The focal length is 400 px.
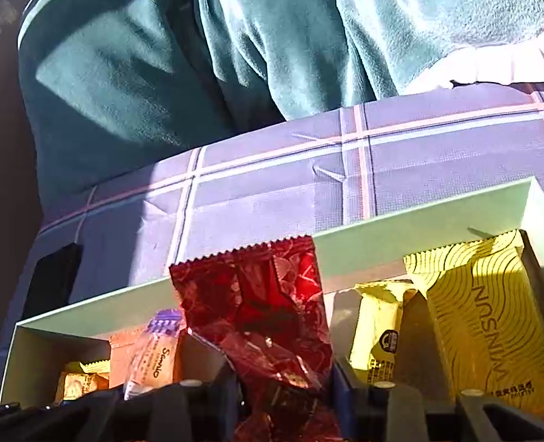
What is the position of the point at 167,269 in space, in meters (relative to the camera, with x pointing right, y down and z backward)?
(-0.086, 0.039, -0.326)

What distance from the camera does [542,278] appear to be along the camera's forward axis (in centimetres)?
18.2

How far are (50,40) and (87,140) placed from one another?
0.16 m

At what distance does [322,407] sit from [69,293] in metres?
0.33

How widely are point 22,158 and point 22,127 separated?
99 millimetres

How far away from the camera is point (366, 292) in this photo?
0.721 feet

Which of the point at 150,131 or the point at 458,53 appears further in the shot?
the point at 150,131

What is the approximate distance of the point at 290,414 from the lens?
4.73 inches

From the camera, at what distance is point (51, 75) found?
446mm

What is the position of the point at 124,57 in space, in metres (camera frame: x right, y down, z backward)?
(-0.174, -0.197, -0.436)

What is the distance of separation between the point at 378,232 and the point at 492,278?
66 millimetres

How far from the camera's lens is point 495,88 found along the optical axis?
0.952 ft

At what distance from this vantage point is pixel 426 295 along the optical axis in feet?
0.66

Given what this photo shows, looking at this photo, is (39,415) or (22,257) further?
(22,257)

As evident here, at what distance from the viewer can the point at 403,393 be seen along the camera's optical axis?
8.5 centimetres

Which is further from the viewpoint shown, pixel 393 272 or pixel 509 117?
pixel 509 117

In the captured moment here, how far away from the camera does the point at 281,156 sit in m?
0.34

